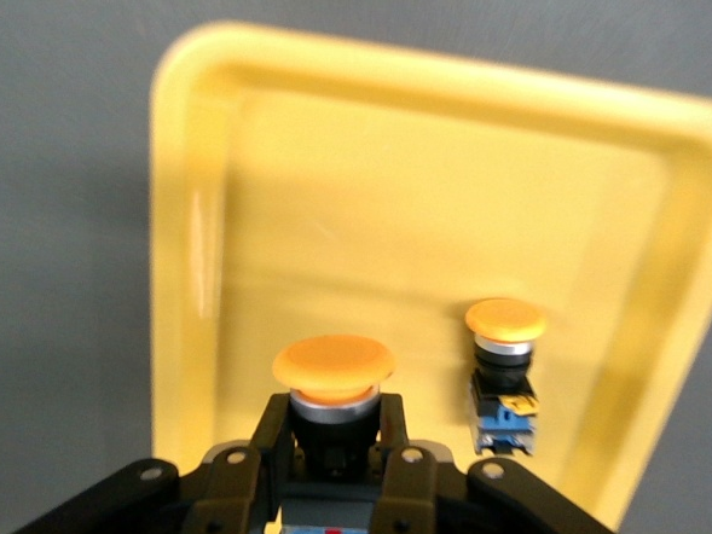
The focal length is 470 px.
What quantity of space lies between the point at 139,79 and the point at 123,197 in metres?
0.063

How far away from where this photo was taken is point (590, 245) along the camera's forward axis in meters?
0.241

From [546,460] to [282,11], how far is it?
0.293m

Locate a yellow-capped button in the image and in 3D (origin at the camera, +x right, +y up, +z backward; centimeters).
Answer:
(333,363), at (-0.7, -3.0, -14.8)

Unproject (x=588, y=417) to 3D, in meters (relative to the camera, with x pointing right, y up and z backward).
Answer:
(0.135, -0.088, -0.271)

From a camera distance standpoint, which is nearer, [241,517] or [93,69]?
[241,517]

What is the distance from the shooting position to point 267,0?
21.7 cm

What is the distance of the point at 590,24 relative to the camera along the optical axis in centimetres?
20.9

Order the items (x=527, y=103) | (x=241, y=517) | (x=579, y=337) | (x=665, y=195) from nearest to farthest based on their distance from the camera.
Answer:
(x=241, y=517) < (x=527, y=103) < (x=665, y=195) < (x=579, y=337)

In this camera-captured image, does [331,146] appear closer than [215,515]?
No

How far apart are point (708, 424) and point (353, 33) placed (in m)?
0.295

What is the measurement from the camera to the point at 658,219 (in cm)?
23.1

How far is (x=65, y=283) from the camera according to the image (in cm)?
27.5

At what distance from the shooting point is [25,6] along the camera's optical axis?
8.89 inches

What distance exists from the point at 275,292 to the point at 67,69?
0.511 ft

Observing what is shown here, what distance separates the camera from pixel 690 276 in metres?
0.214

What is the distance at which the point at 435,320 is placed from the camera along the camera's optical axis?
262mm

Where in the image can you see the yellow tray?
[391, 163]

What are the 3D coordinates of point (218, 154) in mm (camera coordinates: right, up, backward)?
(-69, 57, -233)
